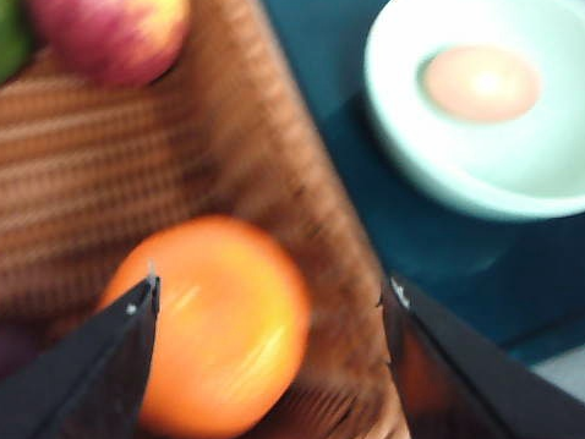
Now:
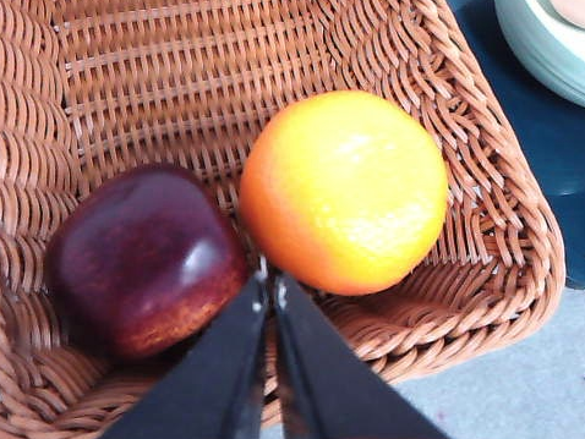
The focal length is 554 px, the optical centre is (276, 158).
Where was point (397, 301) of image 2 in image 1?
[261, 436]
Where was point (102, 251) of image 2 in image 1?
out of view
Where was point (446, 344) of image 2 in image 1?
out of view
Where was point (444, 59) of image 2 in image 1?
[302, 185]
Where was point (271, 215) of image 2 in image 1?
hidden
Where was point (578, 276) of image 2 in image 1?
hidden
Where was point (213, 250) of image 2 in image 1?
hidden
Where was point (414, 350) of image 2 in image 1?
out of view
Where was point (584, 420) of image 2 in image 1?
out of view
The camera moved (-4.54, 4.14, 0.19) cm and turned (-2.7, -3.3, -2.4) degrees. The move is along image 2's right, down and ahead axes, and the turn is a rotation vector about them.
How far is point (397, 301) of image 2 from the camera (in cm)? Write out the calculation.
In image 1: (261, 436)
Lens distortion: small
Corrected for the turn = (261, 436) rotated by (2.7, 3.3, 2.4) degrees = (282, 404)
Parallax in x = 282 - 397 = -115 px
Pixels from centre = 282 - 276 = 6 px
Depth = (focal length · move right - pixels from centre · move ahead) / parallax = (554 · (-4.54) - 6 · 0.19) / (-115) = (-2515.16 - 1.14) / (-115) = -2516.3 / (-115) = 21.9 cm
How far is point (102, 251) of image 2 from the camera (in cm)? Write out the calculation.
In image 1: out of view, so can't triangulate
Depth by eye ≈ 17.1 cm
